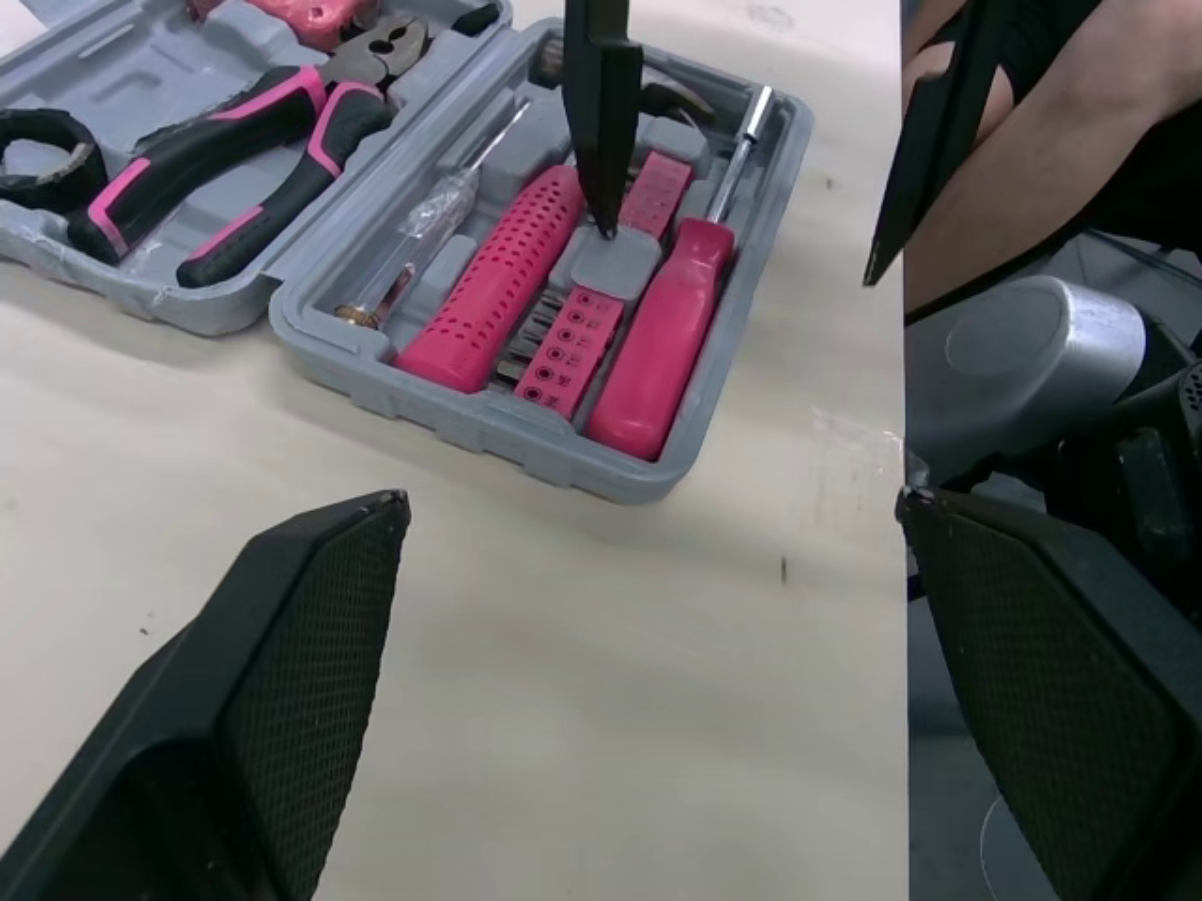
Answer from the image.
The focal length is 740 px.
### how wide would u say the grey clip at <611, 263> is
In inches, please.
About 0.9 inches, judging by the image.

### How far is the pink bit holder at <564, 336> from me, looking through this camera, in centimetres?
Close to 19.5 centimetres.

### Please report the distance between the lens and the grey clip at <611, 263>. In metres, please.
The depth is 0.210 metres.

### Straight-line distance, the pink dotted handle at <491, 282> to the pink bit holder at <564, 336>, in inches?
About 1.0 inches.

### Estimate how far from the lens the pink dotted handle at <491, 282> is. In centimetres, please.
It's 20.1 centimetres away.

